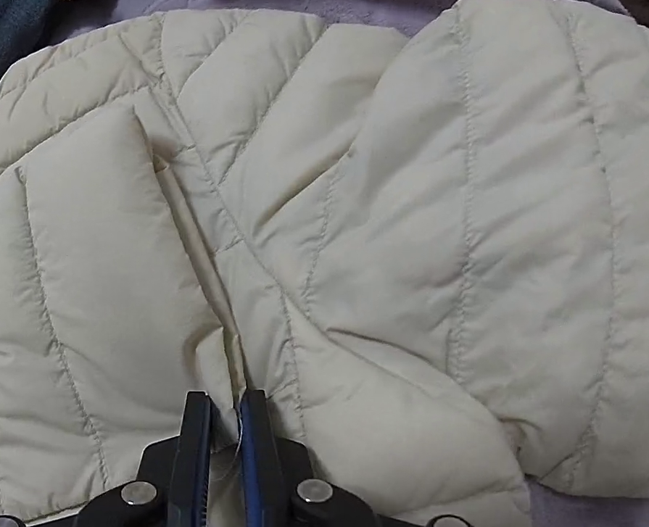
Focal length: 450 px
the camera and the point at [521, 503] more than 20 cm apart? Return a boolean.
False
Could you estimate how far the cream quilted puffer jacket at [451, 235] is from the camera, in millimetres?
113 mm
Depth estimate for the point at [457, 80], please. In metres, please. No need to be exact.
0.13 m
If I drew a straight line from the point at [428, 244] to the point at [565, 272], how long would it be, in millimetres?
38 mm
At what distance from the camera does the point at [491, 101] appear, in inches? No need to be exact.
5 in
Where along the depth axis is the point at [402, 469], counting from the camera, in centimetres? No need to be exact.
10 cm
